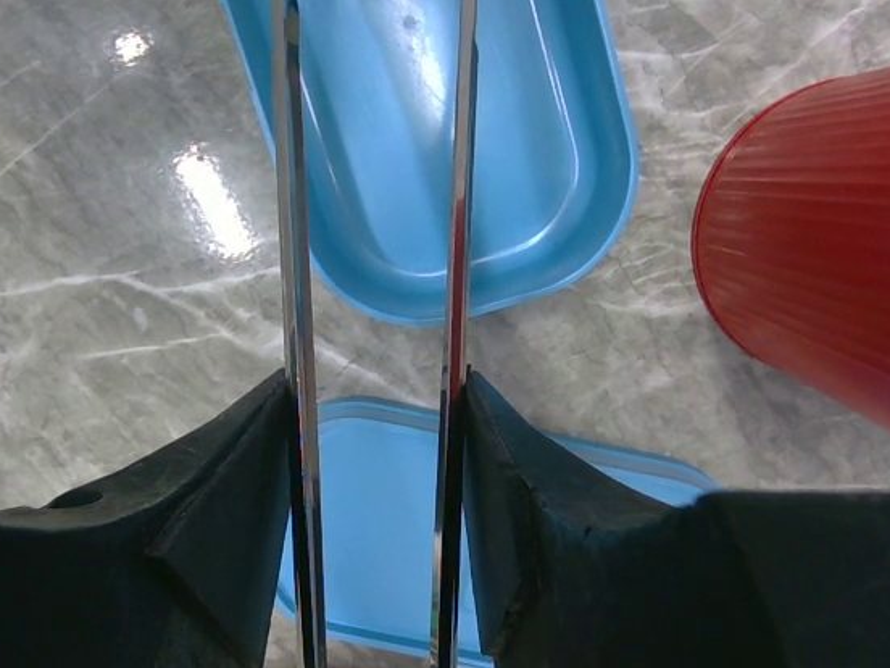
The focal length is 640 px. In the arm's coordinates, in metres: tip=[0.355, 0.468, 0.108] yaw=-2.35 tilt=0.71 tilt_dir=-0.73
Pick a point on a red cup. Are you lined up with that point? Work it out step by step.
Red cup: at (797, 231)
Where the gripper would land, going straight down: (393, 331)
Gap right in the image ≈ 0.108 m
Gap up in the image ≈ 0.034 m
Image right, in the arm's axes = (cos(yaw), sin(yaw)) = (cos(-2.35), sin(-2.35)) = (-0.703, -0.711)
Image up, in the arm's axes = (-sin(yaw), cos(yaw)) = (0.711, -0.703)
Move = gap right × image right + gap up × image up = 0.108 × (-0.703, -0.711) + 0.034 × (0.711, -0.703) = (-0.052, -0.101) m
New position = tip + move = (0.355, 0.468) + (-0.052, -0.101) = (0.303, 0.367) m
Distance to move = √((-0.052)² + (-0.101)²) = 0.114 m
Lined up (within 0.02 m)? 0.114 ≥ 0.02, so no
